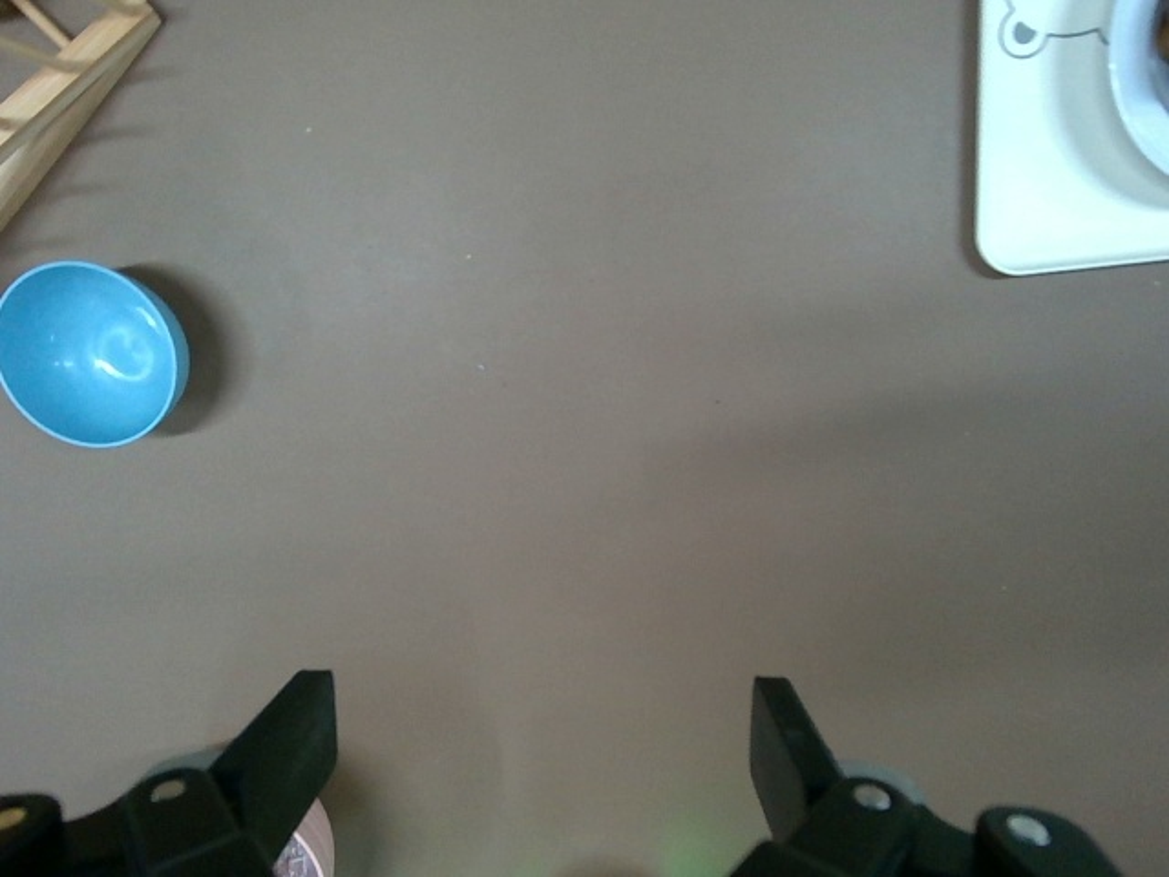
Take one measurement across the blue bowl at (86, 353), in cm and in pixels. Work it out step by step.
Real size: about 13.6 cm
Edge pixels: (94, 265), (94, 446)
Size in the image = 446 - 265 = 181 px
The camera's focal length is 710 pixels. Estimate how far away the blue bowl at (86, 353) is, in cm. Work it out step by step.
Distance = focal length * real size / size in the image = 710 * 13.6 / 181 = 53.3 cm
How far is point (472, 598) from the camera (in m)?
0.61
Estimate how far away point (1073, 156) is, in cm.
52.5
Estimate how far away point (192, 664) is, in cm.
62.4
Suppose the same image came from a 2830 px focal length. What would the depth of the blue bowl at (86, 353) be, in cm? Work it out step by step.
Distance = focal length * real size / size in the image = 2830 * 13.6 / 181 = 212.6 cm
